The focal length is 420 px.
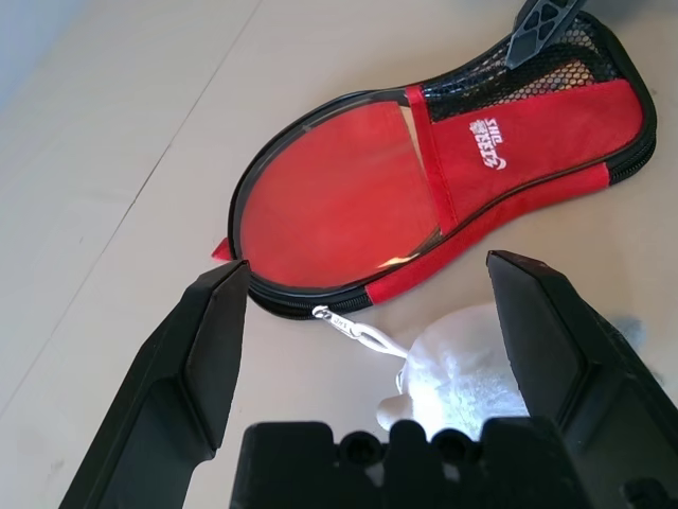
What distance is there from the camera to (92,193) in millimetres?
476

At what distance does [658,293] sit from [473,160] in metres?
0.121

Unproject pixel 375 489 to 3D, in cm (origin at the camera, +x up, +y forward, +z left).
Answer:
(-3.1, 5.5, -0.5)

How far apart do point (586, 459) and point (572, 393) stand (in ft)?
0.044

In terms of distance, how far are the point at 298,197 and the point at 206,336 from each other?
23.4 centimetres

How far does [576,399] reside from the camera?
0.078 metres

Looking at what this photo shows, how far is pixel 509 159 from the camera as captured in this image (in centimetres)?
25.1

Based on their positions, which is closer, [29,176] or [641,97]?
[641,97]

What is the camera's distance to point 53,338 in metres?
0.378

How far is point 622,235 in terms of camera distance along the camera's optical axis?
21.9 cm

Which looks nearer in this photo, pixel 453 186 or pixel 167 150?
pixel 453 186

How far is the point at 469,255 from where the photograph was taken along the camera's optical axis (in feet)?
0.818

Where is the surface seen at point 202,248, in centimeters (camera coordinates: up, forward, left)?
(0.6, 35.0, 11.4)

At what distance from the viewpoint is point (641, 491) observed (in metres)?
0.060

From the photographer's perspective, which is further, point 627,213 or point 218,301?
point 627,213

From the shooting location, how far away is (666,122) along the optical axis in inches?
9.29

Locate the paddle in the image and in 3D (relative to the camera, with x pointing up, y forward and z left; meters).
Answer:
(327, 207), at (0.035, 0.299, 0.008)

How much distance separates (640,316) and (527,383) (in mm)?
145
